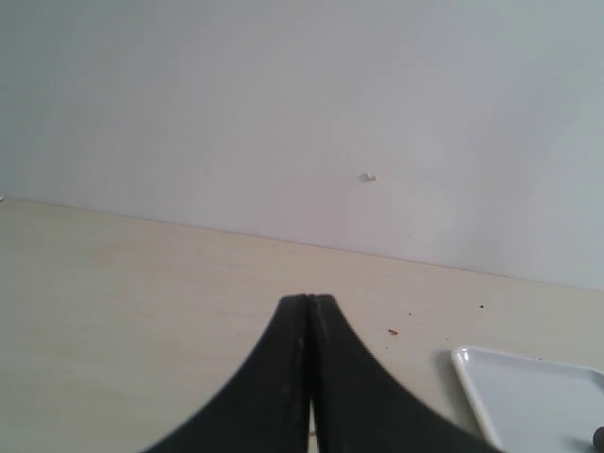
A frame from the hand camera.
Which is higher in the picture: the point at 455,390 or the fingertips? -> The fingertips
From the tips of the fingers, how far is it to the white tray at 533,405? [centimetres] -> About 44.5 cm
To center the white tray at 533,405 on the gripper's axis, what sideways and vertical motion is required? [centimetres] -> 22.9 cm to the right, 27.6 cm down
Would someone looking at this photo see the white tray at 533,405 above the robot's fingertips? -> No
